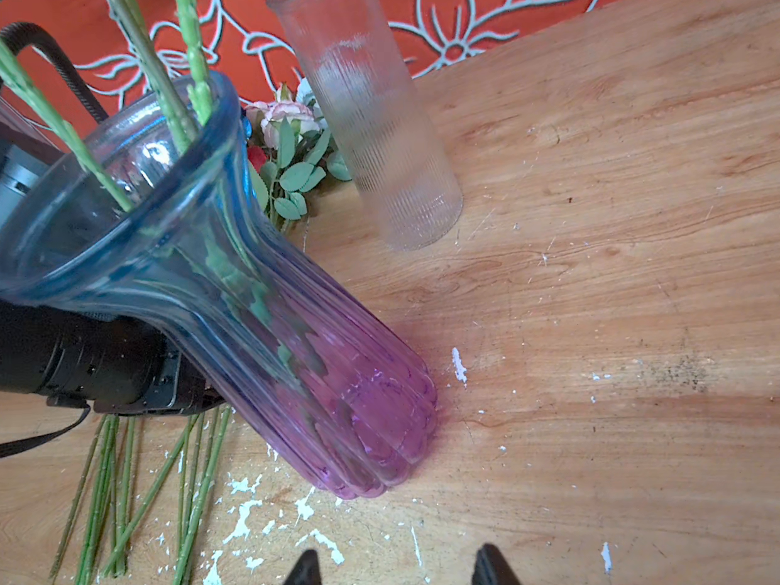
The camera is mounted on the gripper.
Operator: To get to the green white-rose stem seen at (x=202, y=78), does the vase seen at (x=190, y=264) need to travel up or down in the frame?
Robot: Up
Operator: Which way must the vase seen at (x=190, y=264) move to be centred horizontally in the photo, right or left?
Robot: Right
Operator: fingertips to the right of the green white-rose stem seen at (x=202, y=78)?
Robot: Yes
